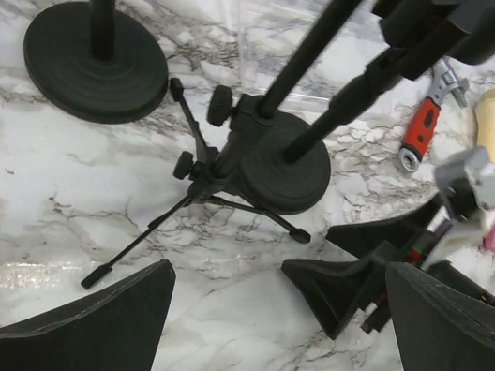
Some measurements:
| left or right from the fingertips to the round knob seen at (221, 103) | left |
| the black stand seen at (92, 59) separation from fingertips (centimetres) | 27.2 |
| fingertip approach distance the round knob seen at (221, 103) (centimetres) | 9.3 |
